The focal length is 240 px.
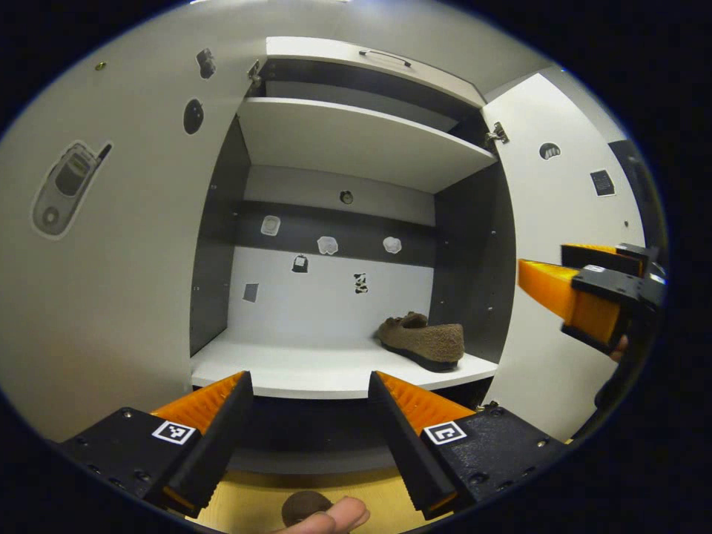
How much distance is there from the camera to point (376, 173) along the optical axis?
0.534m

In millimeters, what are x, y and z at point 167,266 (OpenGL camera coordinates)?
(-156, 1, -153)

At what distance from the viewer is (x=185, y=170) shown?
0.497ft

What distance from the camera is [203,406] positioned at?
8.0 cm

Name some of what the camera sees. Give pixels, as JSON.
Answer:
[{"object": "wooden floor", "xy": [253, 504]}]

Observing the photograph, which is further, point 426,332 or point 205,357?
point 426,332

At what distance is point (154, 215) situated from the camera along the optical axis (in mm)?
122

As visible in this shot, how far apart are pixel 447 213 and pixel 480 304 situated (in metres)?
0.267

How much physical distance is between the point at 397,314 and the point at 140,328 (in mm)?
532

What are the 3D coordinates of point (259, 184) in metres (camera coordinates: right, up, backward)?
(-0.215, 0.220, -0.484)

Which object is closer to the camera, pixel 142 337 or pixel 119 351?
pixel 119 351

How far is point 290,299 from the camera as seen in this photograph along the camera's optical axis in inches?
19.82

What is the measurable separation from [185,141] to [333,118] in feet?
0.902

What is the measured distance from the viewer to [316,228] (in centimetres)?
51.8

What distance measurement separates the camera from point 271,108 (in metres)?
0.289

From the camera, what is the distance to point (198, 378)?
0.204m

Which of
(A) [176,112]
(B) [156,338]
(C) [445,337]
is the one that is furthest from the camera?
(C) [445,337]

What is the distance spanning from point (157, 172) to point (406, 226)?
540 millimetres
